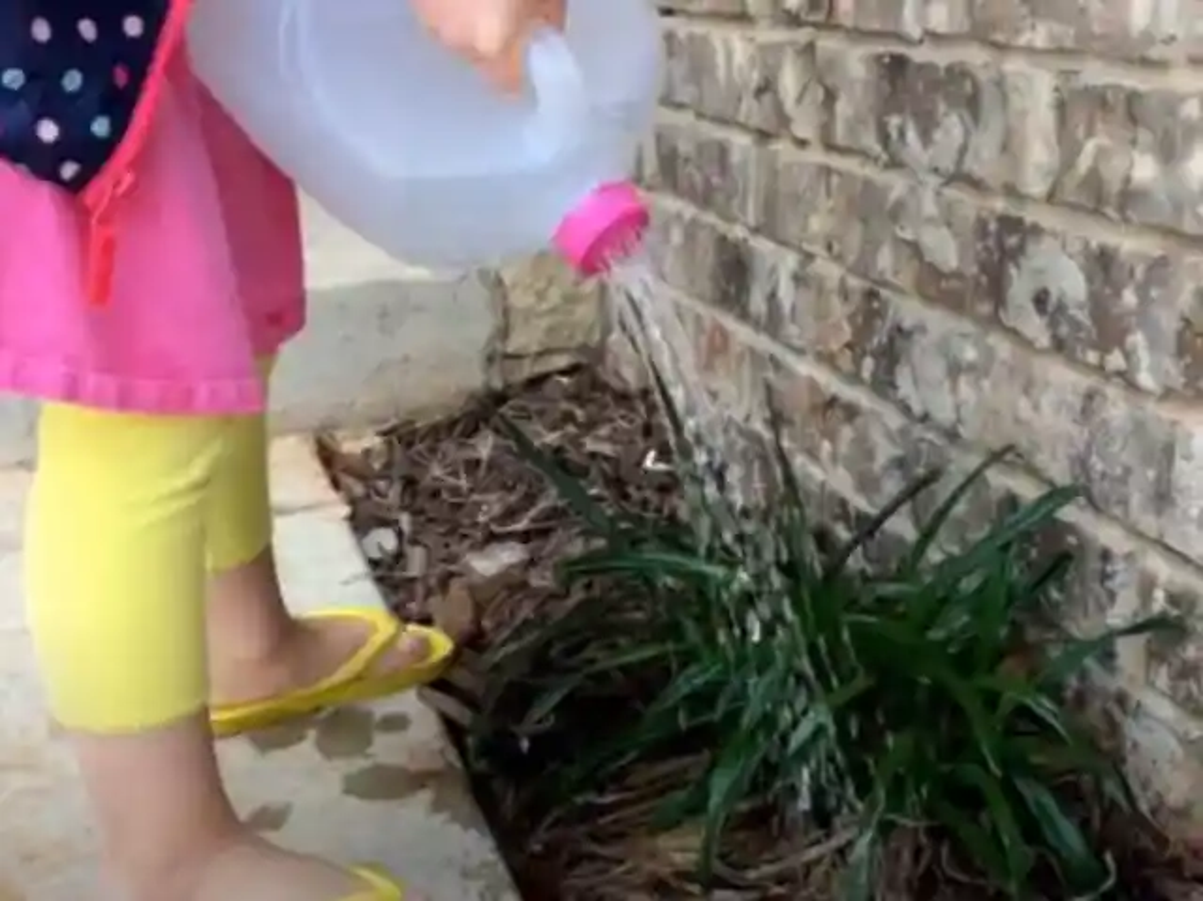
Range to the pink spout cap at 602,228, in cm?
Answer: Somewhere near 134.2 centimeters.
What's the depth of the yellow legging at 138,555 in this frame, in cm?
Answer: I'd estimate 139.2 centimeters.
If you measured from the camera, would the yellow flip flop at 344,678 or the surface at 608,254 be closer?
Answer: The surface at 608,254, by the look of it.
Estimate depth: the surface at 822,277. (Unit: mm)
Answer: 1845 millimeters.
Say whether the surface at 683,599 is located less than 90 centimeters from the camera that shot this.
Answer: no
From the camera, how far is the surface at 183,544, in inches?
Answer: It's 55.3 inches away.
